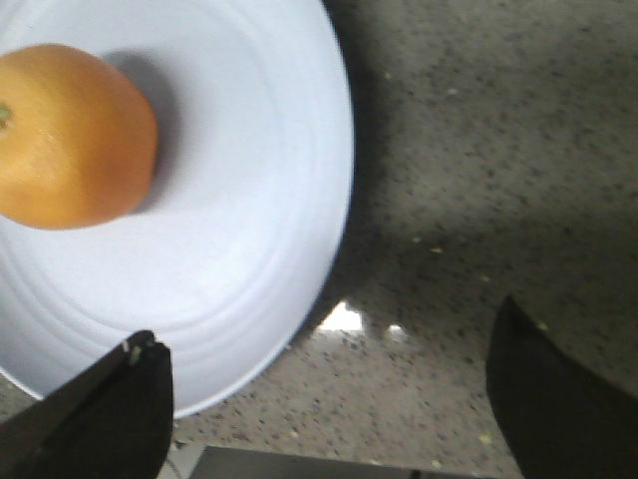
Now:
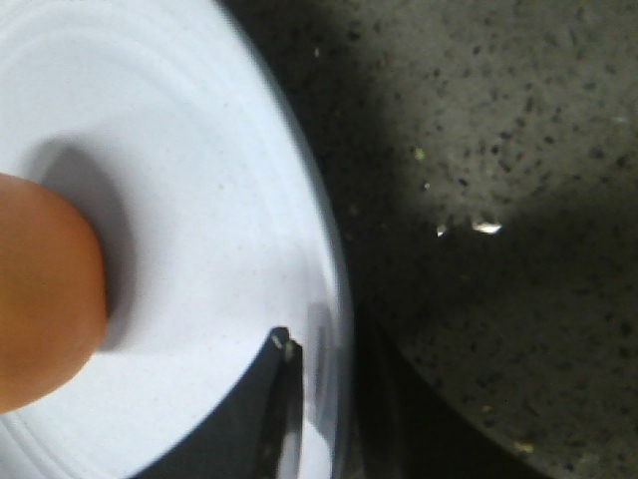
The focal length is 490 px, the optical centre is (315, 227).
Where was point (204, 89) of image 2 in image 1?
[266, 26]
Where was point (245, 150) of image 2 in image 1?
[289, 65]
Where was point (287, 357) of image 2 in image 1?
on the gripper
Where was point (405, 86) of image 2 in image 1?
[391, 40]
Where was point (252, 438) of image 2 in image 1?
on the gripper
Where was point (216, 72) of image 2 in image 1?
[278, 16]
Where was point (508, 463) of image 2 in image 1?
on the gripper
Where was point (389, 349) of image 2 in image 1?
on the gripper
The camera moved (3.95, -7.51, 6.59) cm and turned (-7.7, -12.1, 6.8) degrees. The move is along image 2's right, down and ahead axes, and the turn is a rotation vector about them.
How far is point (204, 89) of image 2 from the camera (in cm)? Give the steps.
Match in image 1: (266, 26)
Lens distortion: small
With the camera's turn undone = (266, 26) rotated by (7.7, 12.1, -6.8) degrees = (341, -53)
Shift in y = -53 − 89 = -142 px
Pixels from centre = -53 − 227 = -280 px
Depth = (focal length × move down − pixels from centre × move ahead) / shift = (490 × (-7.51) − (-280) × 6.59) / (-142) = (-3679.9 − (-1845.2)) / (-142) = -1834.7 / (-142) = 12.9 cm
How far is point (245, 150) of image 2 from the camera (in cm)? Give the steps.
Match in image 1: (289, 65)
Lens distortion: small
With the camera's turn undone = (289, 65) rotated by (7.7, 12.1, -6.8) degrees = (370, -15)
Shift in y = -15 − 150 = -165 px
Pixels from centre = -15 − 227 = -242 px
Depth = (focal length × move down − pixels from centre × move ahead) / shift = (490 × (-7.51) − (-242) × 6.59) / (-165) = (-3679.9 − (-1594.78)) / (-165) = -2085.12 / (-165) = 12.6 cm
